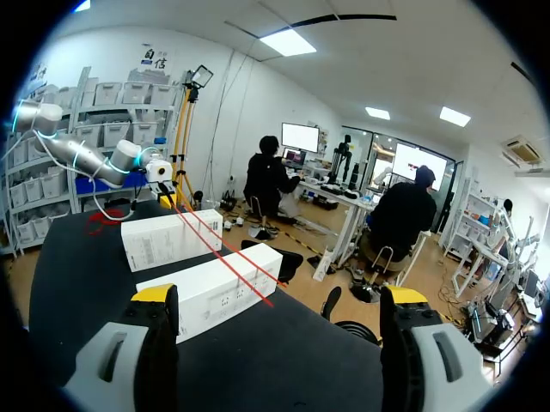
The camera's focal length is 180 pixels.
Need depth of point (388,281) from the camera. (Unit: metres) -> 1.521 m.
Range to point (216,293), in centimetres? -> 25.2 cm.
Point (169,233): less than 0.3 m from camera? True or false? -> False.
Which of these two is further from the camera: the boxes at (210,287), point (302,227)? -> Point (302,227).
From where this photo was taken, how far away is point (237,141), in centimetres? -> 282.7 cm.
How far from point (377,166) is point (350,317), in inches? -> 203.6 in.
